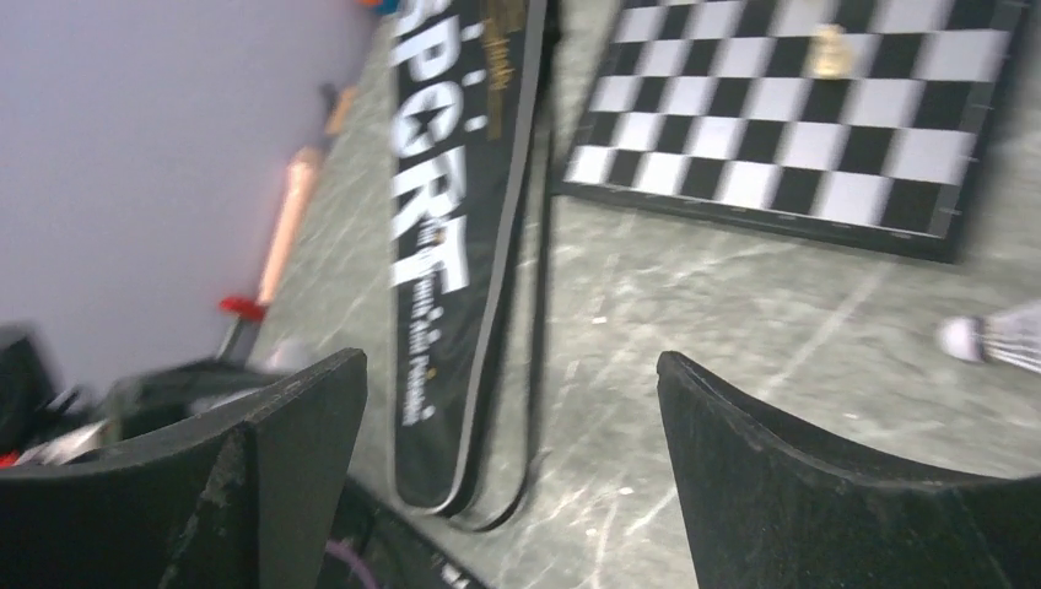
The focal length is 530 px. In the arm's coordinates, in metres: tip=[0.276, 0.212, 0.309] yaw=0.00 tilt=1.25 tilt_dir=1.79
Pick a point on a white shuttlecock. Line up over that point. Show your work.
White shuttlecock: at (992, 338)
Spot straight below the gripper: (749, 423)
Gap right in the picture: about 0.145 m
Gap up in the picture: about 0.045 m
Picture right, in the arm's axes = (cos(yaw), sin(yaw)) = (cos(0.00), sin(0.00)) = (1.000, 0.000)
Picture up, in the arm's axes = (-sin(yaw), cos(yaw)) = (0.000, 1.000)
Move = gap right * picture right + gap up * picture up = 0.145 * (1.000, 0.000) + 0.045 * (0.000, 1.000) = (0.145, 0.045) m
Goal = tip + move = (0.276, 0.212) + (0.145, 0.045) = (0.421, 0.257) m
Distance to move = sqrt(0.145^2 + 0.045^2) = 0.152 m
Lined up to begin with (within 0.02 m)? 0.152 >= 0.02, so no
